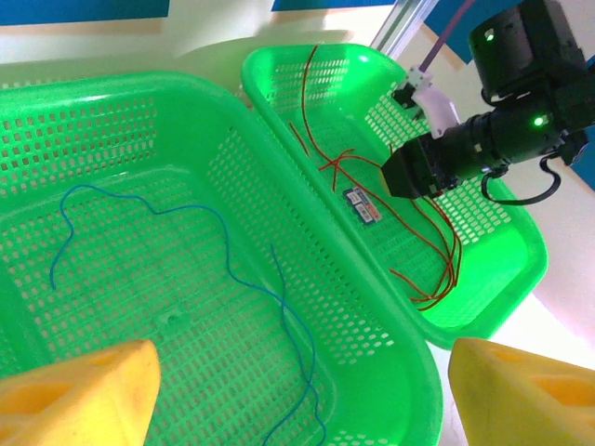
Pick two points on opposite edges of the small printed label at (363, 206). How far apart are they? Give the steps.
Real size ≈ 5.3 cm
Endpoints: (350, 189), (375, 221)
Apparent size = √((375 - 350)² + (221 - 189)²) = 41 px
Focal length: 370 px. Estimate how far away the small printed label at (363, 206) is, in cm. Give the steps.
Distance = focal length · real size / apparent size = 370 · 5.3 / 41 = 47.8 cm
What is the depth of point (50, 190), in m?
0.317
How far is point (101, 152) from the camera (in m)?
0.328
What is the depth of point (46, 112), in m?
0.270
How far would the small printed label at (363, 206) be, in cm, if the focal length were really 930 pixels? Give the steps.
Distance = focal length · real size / apparent size = 930 · 5.3 / 41 = 120.2 cm
